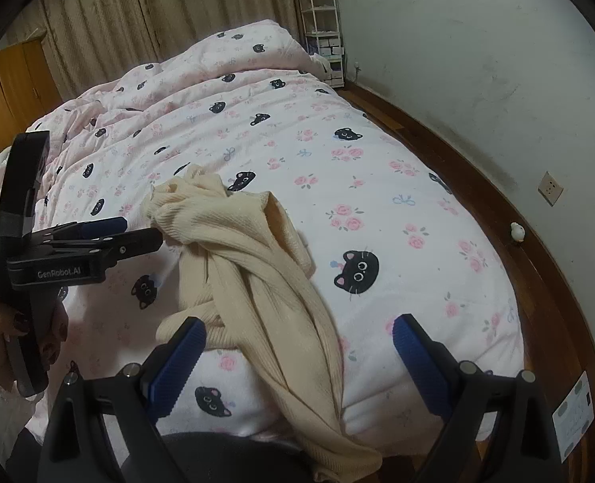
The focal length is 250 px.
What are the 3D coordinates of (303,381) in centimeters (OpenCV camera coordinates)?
(0.4, 8.5, 13.2)

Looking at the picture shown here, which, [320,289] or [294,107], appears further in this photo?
[294,107]

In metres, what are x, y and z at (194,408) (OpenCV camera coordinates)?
(-0.080, 0.128, 0.144)

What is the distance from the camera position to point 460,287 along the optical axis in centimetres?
14.1

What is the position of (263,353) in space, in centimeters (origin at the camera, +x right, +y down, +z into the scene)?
(-2.1, 6.8, 13.8)

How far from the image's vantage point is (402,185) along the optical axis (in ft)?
0.67

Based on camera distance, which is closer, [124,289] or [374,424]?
[374,424]

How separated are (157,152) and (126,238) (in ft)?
0.96

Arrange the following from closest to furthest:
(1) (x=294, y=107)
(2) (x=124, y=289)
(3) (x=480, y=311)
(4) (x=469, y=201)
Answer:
(3) (x=480, y=311) → (2) (x=124, y=289) → (1) (x=294, y=107) → (4) (x=469, y=201)

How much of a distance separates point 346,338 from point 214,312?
8.7 centimetres

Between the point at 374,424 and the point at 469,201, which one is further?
the point at 469,201

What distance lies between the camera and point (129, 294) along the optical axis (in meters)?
0.19

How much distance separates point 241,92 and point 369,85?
142.5 centimetres

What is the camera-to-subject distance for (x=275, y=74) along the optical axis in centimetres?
46.9

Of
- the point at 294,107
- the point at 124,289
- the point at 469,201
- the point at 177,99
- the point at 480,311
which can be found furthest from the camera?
the point at 469,201

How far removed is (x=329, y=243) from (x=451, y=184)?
3.463 feet

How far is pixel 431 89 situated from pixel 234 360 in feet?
4.30

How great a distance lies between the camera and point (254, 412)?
141mm

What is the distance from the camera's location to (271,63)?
18.11 inches

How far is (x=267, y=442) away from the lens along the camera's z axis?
0.15 metres

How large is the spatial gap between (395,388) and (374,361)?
31 millimetres

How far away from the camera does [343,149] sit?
0.815 ft

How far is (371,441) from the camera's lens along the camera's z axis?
0.14 m
